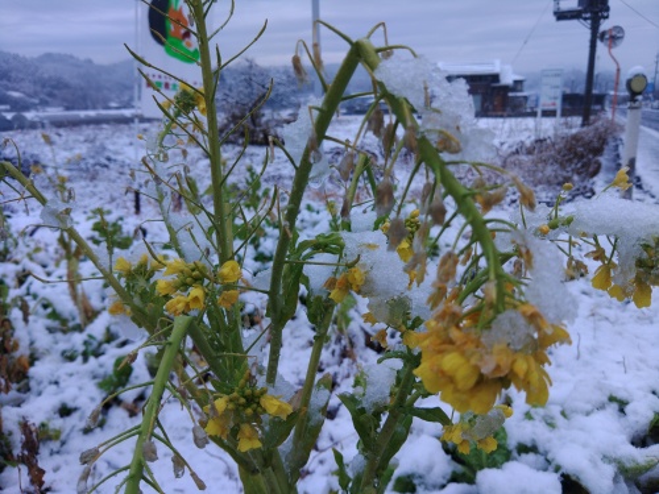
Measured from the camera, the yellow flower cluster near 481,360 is 34.0 cm away.
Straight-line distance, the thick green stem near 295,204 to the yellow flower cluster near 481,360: 16.9 cm.
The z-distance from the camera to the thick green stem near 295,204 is 47.4 cm.
